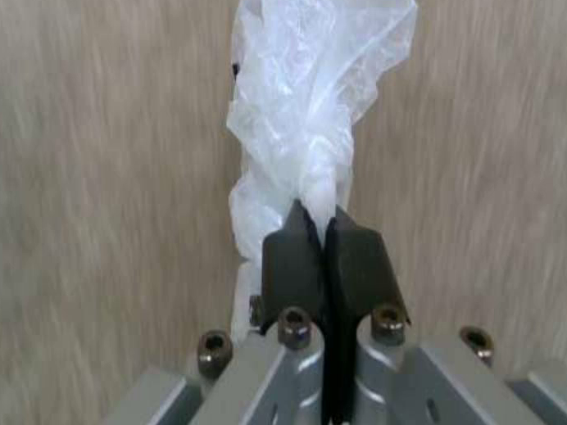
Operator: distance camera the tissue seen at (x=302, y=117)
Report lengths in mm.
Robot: 138 millimeters.
